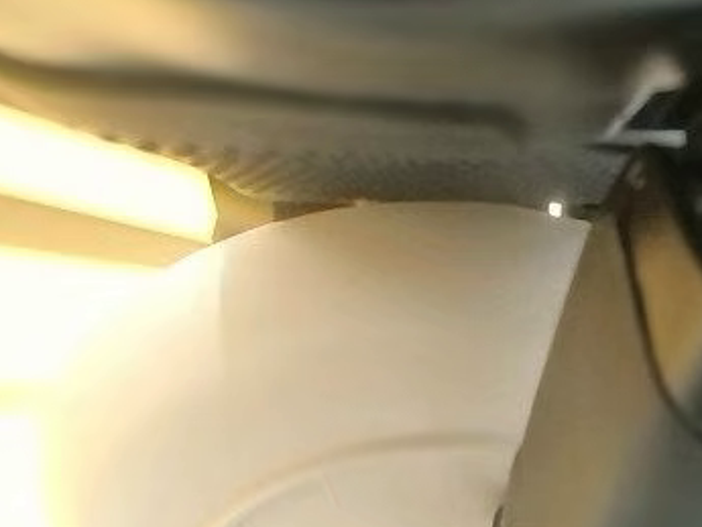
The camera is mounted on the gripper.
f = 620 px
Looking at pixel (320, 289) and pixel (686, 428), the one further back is pixel (320, 289).
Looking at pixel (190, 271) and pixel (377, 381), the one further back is pixel (190, 271).
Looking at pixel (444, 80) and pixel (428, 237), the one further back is pixel (428, 237).
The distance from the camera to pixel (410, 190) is 8.7 centimeters.
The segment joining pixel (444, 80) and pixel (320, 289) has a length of 4.7 centimeters.
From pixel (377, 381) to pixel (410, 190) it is 3.1 centimeters.
